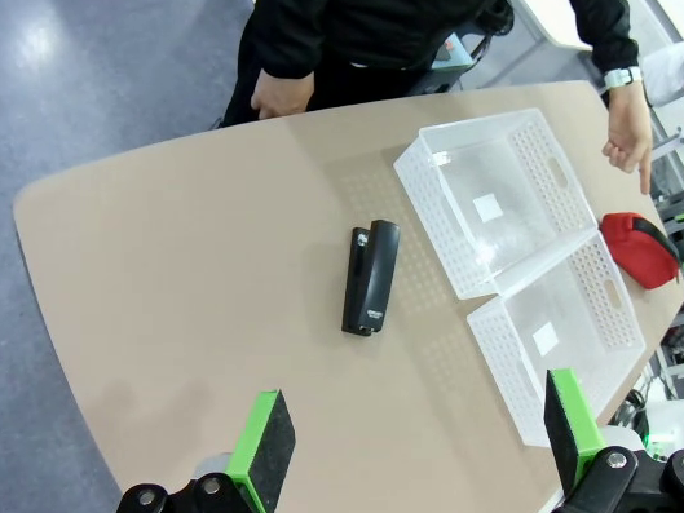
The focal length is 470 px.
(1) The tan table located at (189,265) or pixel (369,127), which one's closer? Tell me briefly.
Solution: The tan table located at (189,265) is the nearer one.
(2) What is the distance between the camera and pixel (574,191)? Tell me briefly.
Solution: 66.2 cm.
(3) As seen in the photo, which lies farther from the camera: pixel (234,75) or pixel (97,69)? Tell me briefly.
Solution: My answer is pixel (234,75).
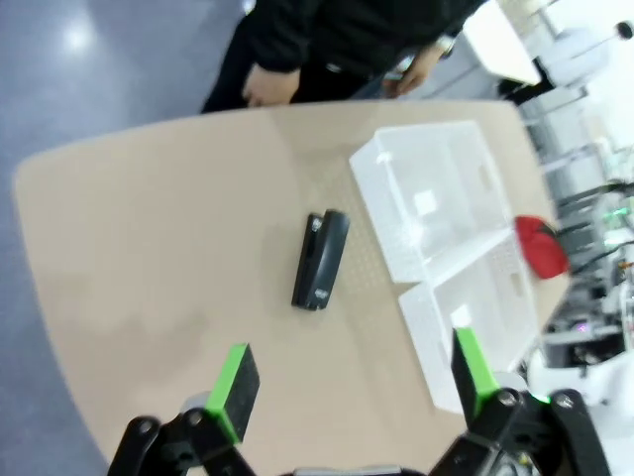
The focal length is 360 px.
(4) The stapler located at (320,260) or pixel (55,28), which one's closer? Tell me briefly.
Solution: The stapler located at (320,260) is the nearer one.
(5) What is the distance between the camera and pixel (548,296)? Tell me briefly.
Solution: 81.9 cm.
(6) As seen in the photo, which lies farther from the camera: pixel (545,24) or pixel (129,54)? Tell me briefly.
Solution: My answer is pixel (545,24).
